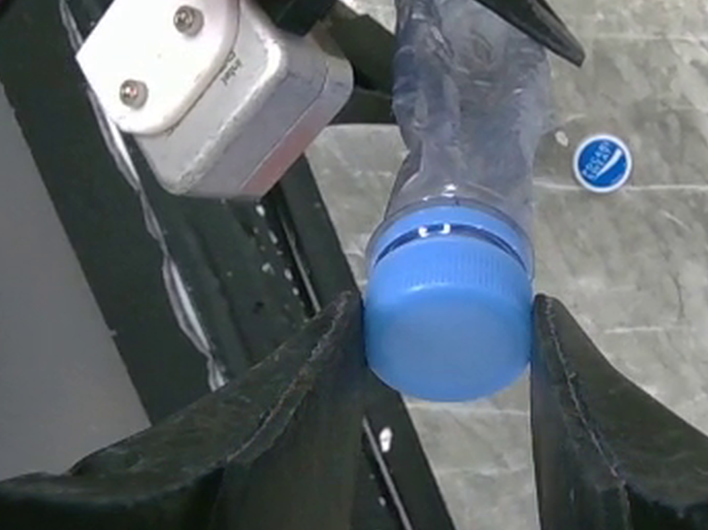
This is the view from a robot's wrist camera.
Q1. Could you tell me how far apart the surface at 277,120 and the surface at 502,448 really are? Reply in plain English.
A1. That's roughly 33.0 centimetres.

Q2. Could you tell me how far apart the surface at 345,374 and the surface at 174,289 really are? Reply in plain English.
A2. That's roughly 39.0 centimetres.

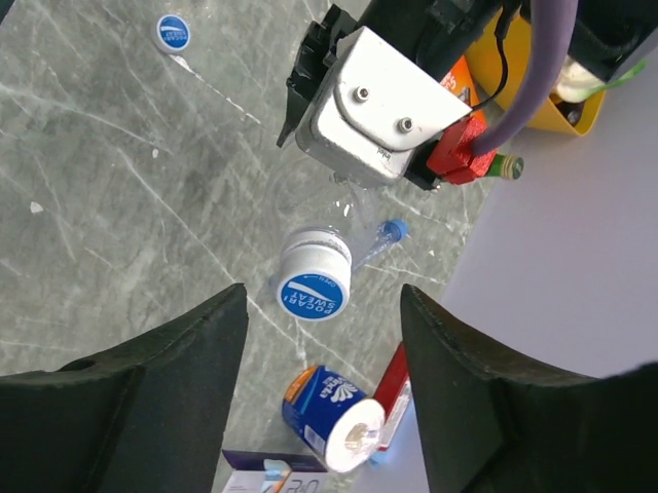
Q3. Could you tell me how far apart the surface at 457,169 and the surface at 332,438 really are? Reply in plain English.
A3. That's roughly 44.9 centimetres.

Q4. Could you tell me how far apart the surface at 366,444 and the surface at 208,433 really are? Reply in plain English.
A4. That's roughly 48.9 centimetres.

